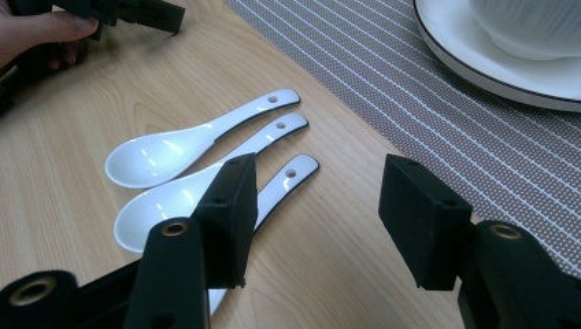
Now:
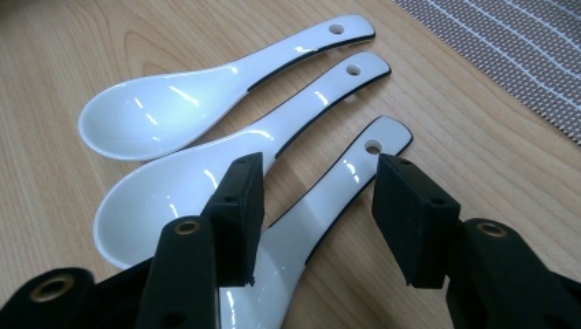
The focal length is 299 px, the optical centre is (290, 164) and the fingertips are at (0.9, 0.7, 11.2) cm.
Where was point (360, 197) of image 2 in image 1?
[284, 205]
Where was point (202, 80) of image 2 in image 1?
[185, 135]
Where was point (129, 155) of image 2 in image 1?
[136, 184]
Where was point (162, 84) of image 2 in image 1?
[159, 139]
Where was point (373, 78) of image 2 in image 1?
[295, 129]
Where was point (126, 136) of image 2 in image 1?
[135, 172]
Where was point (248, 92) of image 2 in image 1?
[215, 142]
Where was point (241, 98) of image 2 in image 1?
[211, 145]
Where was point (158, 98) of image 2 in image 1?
[156, 148]
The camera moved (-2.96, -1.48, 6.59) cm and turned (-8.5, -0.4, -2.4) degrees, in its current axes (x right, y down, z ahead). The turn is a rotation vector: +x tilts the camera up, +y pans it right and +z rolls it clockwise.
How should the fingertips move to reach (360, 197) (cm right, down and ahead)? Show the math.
In image 1: (284, 205)
Lens distortion: small
With the camera's turn undone = (284, 205) rotated by (8.5, 0.4, 2.4) degrees = (285, 160)
Disparity in x = 285 - 360 = -75 px
Pixels from centre = 285 - 290 = -5 px
Depth = (focal length * move right - pixels from centre * move ahead) / disparity = (299 * (-2.96) - (-5) * 6.59) / (-75) = (-885.04 - (-32.95)) / (-75) = -852.09 / (-75) = 11.4 cm
Right of the camera = (x - centre x) * depth / focal length = (360 - 290) * 11.4 / 299 = 2.7 cm
Down from the camera = (y - centre y) * depth / focal length = (197 - 164) * 11.4 / 299 = 1.3 cm
Offset = (right, down, depth) - fingertips = (2.7, 1.3, 11.4) - (0.9, 0.7, 11.2) = (1.8, 0.6, 0.2) cm
Between the fingers? yes
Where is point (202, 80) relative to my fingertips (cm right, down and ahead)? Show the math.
In image 1: (185, 135)
Lens distortion: small
With the camera's turn undone = (185, 135) rotated by (8.5, 0.4, 2.4) degrees = (187, 85)
Disparity in x = 187 - 202 = -15 px
Pixels from centre = 187 - 290 = -103 px
Depth = (focal length * move right - pixels from centre * move ahead) / disparity = (299 * (-2.96) - (-103) * 6.59) / (-15) = (-885.04 - (-678.77)) / (-15) = -206.27 / (-15) = 13.8 cm
Right of the camera = (x - centre x) * depth / focal length = (202 - 290) * 13.8 / 299 = -4.1 cm
Down from the camera = (y - centre y) * depth / focal length = (80 - 164) * 13.8 / 299 = -3.9 cm
Offset = (right, down, depth) - fingertips = (-4.1, -3.9, 13.8) - (0.9, 0.7, 11.2) = (-5.0, -4.6, 2.6) cm
Between the fingers? no
